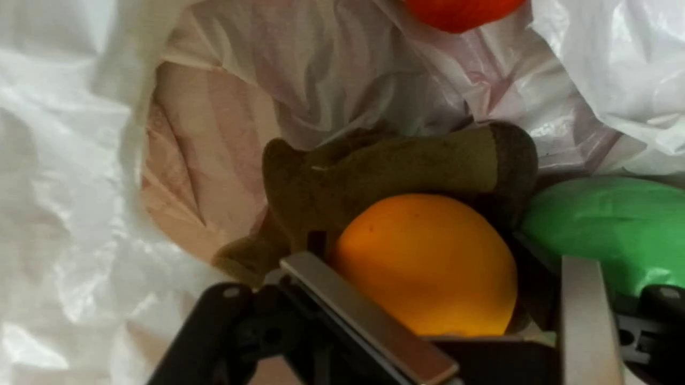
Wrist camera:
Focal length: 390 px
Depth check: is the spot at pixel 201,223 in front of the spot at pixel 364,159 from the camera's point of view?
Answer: No.
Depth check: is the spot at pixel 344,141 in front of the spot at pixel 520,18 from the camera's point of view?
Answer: No.
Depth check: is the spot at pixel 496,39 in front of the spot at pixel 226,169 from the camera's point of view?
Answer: Yes.
